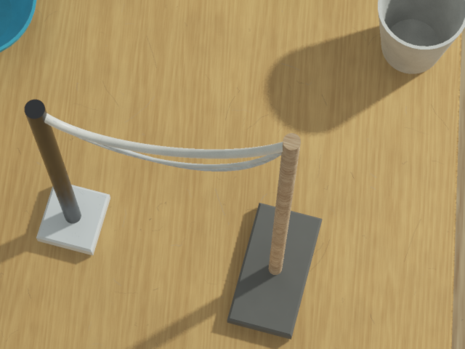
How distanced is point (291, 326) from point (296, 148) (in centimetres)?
36.7

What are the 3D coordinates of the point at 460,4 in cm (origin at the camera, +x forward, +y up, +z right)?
(137.8, 15.5, 20.8)

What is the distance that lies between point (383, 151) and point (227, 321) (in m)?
0.220

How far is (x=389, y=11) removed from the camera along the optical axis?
4.657 ft

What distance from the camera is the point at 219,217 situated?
1401 mm

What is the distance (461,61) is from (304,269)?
106.8 centimetres

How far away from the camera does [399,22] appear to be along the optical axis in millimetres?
1455

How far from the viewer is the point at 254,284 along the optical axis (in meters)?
1.367

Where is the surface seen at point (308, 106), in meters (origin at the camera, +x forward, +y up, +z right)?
(1.433, 0.064, 0.072)

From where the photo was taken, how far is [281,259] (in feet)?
4.325

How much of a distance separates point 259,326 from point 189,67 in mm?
262

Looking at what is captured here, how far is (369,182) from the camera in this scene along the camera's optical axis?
4.630 ft

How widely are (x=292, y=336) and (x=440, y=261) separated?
154 mm

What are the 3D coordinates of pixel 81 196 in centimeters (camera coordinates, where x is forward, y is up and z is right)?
(139.0, -2.0, -13.9)

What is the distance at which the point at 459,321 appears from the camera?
7.353 ft

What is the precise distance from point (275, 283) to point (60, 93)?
276mm

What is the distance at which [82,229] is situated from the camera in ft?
4.532

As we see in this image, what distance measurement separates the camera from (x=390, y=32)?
1356 mm
